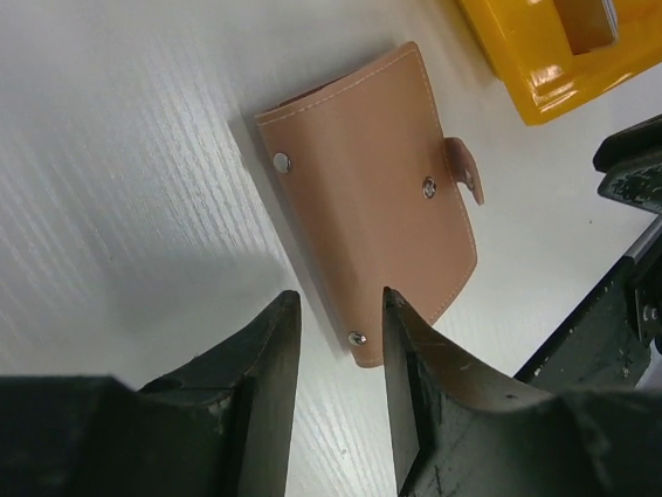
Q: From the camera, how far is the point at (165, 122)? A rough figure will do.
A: 5 inches.
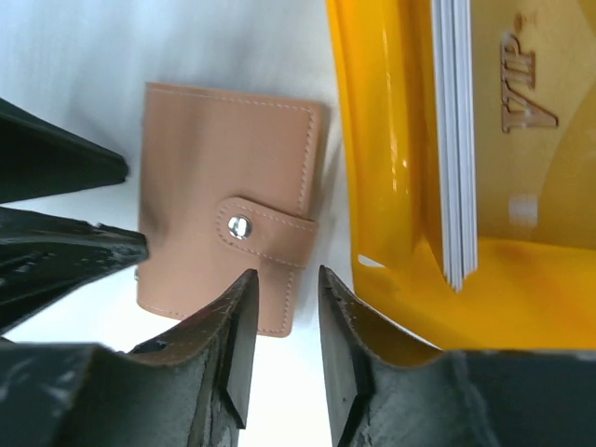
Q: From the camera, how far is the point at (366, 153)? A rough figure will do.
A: 5 inches.
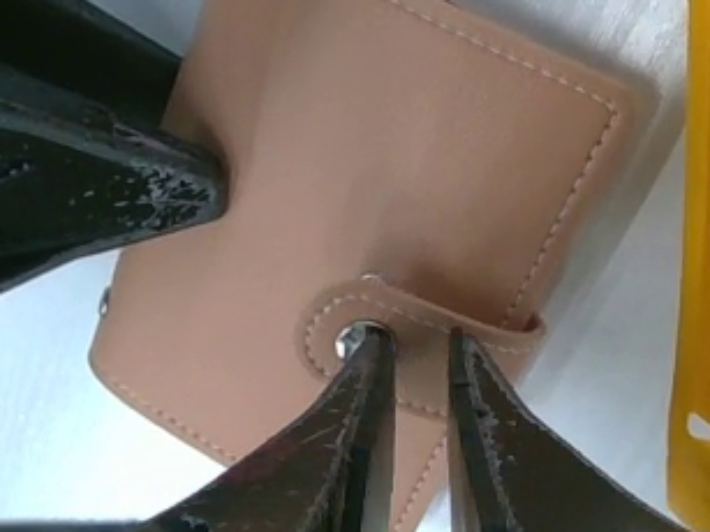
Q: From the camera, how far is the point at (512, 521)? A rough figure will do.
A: 3 inches.
